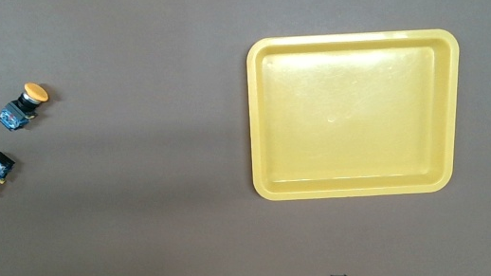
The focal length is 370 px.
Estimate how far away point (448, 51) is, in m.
0.578
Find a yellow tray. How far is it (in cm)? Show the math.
Pixel: (353, 110)
Edges: (250, 120), (455, 109)
Apparent size = √((455 − 250)² + (120 − 109)²) = 205 px
True size ≈ 33.4 cm
Depth = focal length × true size / apparent size = 370 × 33.4 / 205 = 60.3 cm
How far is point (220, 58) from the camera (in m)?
0.599
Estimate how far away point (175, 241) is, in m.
0.663
